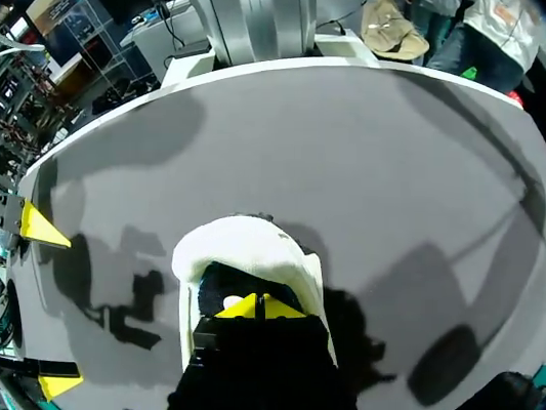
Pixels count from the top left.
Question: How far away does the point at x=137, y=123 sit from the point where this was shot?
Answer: Estimated at 28.0 cm.

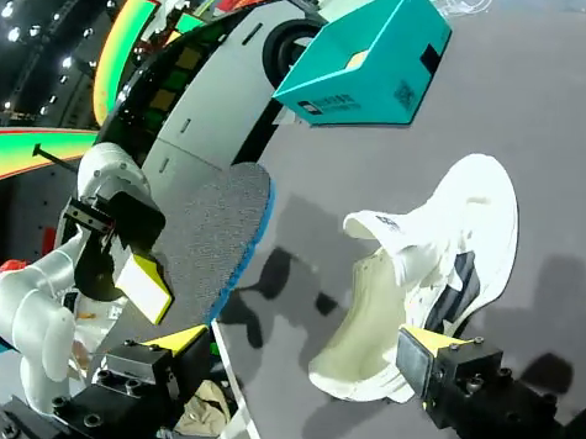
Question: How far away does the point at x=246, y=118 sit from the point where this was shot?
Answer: Estimated at 249.9 cm.

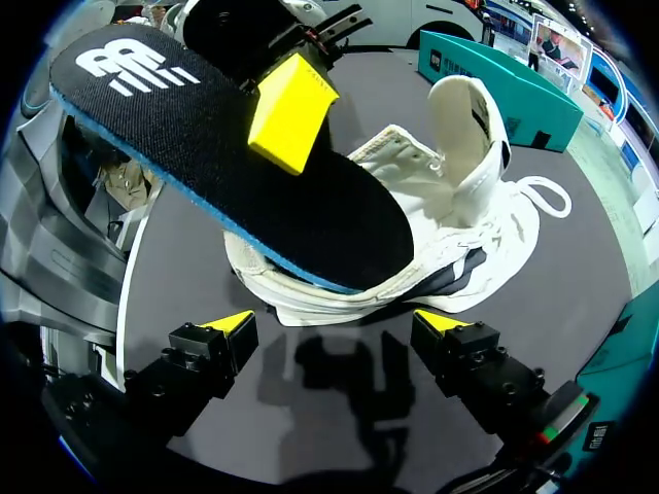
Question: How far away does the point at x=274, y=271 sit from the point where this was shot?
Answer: Estimated at 11.0 cm.

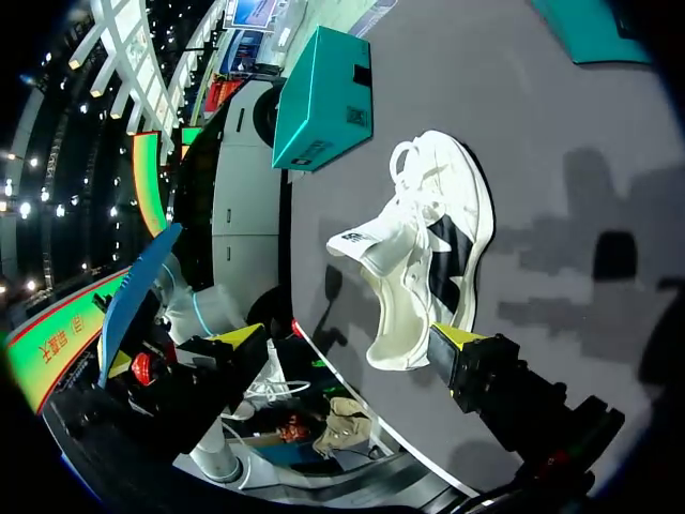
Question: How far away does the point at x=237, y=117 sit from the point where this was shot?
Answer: Estimated at 220.0 cm.

